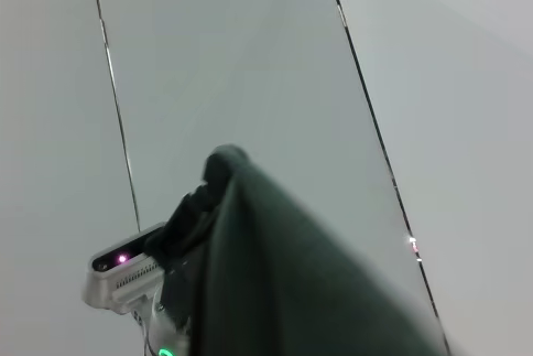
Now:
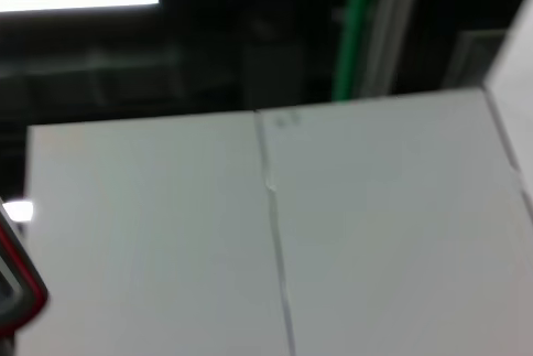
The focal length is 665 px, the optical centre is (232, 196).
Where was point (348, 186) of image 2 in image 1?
[185, 18]
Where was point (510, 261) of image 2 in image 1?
[334, 89]
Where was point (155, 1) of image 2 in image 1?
out of view
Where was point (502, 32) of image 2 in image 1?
out of view
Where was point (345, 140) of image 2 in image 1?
out of view
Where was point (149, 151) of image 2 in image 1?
out of view
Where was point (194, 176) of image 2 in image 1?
[20, 4]
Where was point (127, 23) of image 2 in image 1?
out of view
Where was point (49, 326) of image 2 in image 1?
out of view
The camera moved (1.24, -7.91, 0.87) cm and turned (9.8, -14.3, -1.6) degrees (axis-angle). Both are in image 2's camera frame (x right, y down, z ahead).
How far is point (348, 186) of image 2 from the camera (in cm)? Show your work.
Match in image 1: (185, 18)
Lens distortion: small
With the camera's turn undone = (185, 18) rotated by (-9.8, 14.3, 1.6) degrees = (355, 136)
Shift in y = 136 - 186 = -50 px
Pixels from centre = 136 - 196 = -60 px
Depth = (focal length * move down - pixels from centre * move ahead) / shift = (665 * (-7.91) - (-60) * 0.87) / (-50) = (-5260.15 - (-52.2)) / (-50) = -5207.95 / (-50) = 104.2 cm
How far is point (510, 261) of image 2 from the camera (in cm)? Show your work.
Match in image 1: (334, 89)
Lens distortion: small
With the camera's turn undone = (334, 89) rotated by (-9.8, 14.3, 1.6) degrees = (514, 206)
Shift in y = 206 - 261 = -55 px
Pixels from centre = 206 - 196 = 10 px
Depth = (focal length * move down - pixels from centre * move ahead) / shift = (665 * (-7.91) - 10 * 0.87) / (-55) = (-5260.15 - 8.7) / (-55) = -5268.85 / (-55) = 95.8 cm
